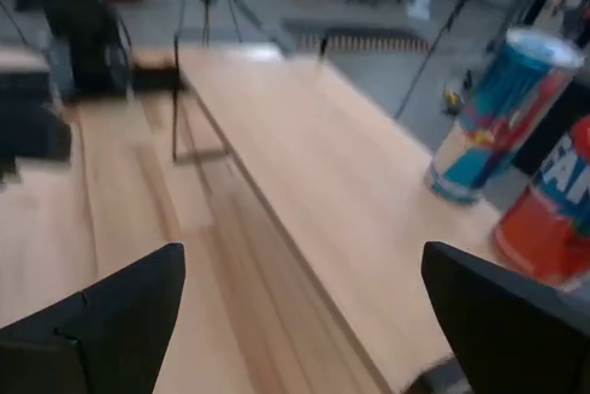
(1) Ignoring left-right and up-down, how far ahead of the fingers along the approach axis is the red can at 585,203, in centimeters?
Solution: 12.6 cm ahead.
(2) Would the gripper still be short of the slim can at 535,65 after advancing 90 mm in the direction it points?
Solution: Yes.
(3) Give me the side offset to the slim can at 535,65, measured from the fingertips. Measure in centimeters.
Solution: Something like 16.7 cm to the right.
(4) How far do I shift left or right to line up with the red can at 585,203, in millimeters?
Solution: About 184 mm to the right, I think.
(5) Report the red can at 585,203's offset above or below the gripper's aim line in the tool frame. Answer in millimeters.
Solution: You'd move 36 mm down.
